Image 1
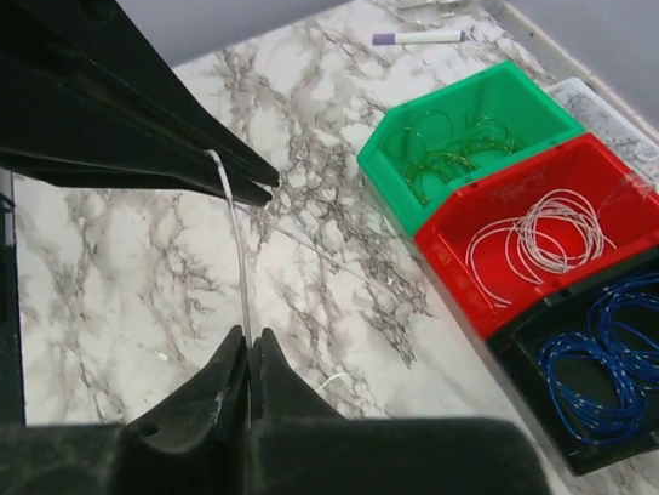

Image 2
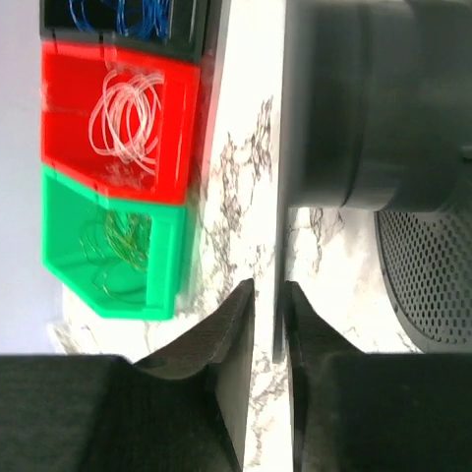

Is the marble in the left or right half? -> Right.
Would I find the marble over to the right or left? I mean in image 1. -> Left.
